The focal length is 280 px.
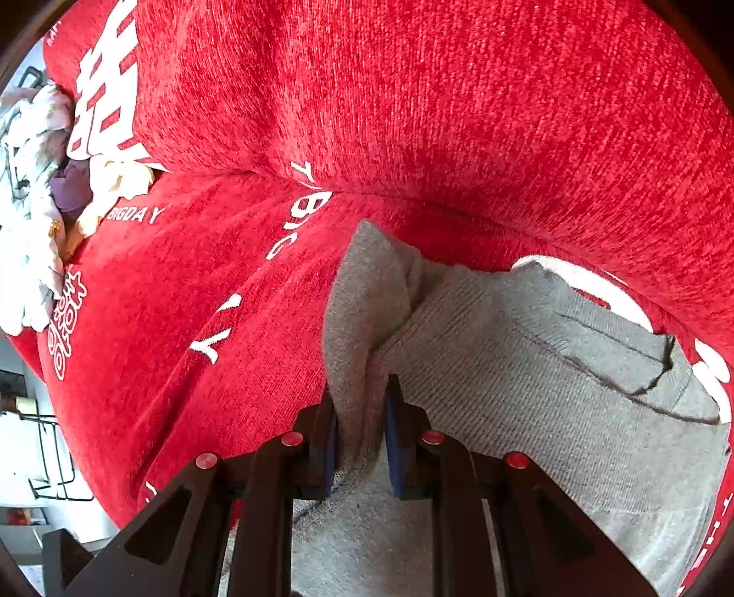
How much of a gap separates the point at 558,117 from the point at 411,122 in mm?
68

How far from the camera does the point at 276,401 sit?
0.170 m

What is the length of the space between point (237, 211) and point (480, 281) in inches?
9.15

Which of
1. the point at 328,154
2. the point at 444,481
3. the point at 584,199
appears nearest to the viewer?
the point at 444,481

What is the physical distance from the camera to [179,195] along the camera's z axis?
27.2 cm

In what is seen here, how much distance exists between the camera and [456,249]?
0.177 meters

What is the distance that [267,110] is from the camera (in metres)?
0.148

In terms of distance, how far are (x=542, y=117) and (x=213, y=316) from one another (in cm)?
24.8

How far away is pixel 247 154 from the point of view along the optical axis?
20.2 centimetres

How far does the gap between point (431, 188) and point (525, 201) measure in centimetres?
5.7

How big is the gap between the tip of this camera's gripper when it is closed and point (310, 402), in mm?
50

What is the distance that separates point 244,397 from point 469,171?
0.195m

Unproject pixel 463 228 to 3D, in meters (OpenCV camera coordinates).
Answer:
(0.072, -0.059, 0.181)

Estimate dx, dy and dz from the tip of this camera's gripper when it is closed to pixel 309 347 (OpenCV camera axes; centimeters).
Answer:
(-3.3, -1.5, 5.0)

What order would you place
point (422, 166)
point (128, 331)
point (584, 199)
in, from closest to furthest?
point (584, 199)
point (422, 166)
point (128, 331)

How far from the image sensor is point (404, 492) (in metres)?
0.063

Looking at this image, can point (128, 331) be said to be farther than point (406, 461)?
Yes

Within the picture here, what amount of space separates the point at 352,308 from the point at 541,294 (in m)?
0.122

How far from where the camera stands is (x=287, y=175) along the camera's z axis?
231 mm

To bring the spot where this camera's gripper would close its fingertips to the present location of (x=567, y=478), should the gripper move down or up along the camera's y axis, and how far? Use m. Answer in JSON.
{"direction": "down", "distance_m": 0.044}

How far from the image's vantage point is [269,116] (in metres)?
0.154

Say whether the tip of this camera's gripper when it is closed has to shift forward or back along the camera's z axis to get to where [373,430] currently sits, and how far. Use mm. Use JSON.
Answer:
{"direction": "back", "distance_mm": 27}

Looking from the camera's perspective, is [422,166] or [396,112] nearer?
[396,112]

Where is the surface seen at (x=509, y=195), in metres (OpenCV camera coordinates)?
(0.076, -0.060, 0.120)

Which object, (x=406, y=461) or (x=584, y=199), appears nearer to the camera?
(x=406, y=461)

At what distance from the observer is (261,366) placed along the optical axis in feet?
0.602

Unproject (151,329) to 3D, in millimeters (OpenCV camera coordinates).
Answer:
(-202, 15, 219)
